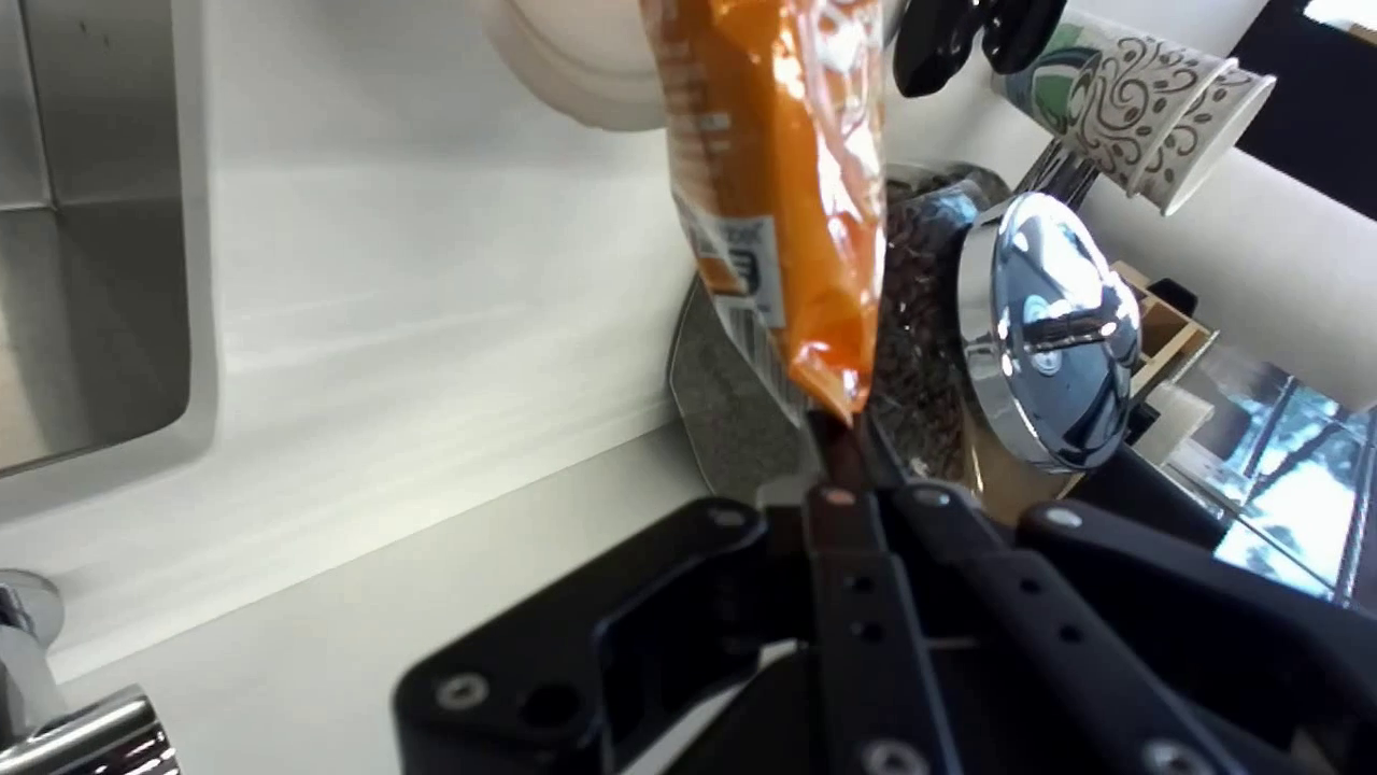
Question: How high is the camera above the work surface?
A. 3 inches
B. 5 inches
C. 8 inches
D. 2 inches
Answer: C. 8 inches

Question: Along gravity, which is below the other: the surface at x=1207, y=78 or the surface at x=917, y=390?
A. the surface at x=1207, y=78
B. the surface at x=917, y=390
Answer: A. the surface at x=1207, y=78

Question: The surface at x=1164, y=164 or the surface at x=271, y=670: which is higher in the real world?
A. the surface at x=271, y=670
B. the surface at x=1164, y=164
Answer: B. the surface at x=1164, y=164

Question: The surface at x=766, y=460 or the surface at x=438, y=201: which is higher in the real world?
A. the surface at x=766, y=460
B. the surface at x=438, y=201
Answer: A. the surface at x=766, y=460

